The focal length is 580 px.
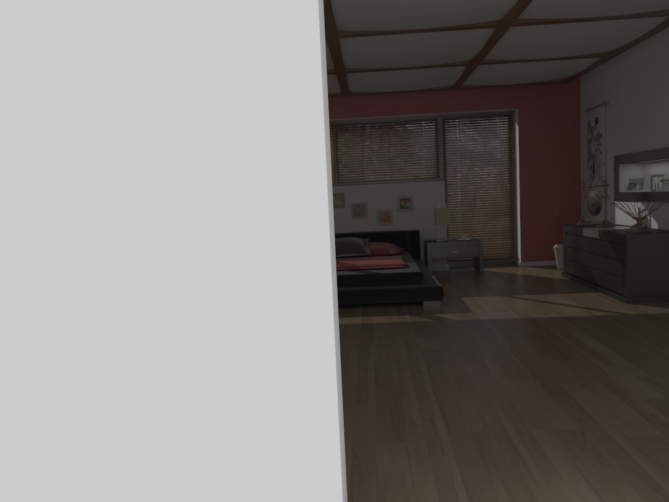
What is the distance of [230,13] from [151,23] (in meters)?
0.21

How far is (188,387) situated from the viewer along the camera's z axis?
5.24 ft

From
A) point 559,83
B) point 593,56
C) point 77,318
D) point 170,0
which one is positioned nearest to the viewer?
point 170,0

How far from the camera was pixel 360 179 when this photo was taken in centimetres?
809

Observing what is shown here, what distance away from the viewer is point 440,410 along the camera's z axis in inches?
111

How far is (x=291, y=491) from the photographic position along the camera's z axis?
1.61 metres

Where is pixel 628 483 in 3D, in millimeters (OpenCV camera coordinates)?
(1046, 827, 2064)

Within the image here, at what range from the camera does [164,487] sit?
163 cm

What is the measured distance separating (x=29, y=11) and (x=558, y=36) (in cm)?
455

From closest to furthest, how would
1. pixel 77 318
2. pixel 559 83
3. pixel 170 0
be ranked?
pixel 170 0
pixel 77 318
pixel 559 83

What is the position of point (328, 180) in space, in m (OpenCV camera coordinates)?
(-0.02, -0.19, 1.56)

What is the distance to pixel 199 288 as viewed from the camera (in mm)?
1567

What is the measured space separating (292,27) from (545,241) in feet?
22.9

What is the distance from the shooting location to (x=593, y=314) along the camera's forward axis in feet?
15.6

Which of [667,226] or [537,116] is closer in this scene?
[667,226]

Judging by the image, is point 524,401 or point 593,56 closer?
point 524,401

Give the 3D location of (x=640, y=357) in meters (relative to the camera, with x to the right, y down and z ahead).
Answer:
(1.86, 0.65, 3.52)

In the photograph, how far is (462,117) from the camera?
790cm

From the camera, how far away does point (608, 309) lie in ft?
16.1

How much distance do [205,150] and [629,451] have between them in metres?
2.00

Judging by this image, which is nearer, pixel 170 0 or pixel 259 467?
pixel 170 0

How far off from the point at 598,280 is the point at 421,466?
422 cm

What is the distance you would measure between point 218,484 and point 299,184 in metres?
0.86
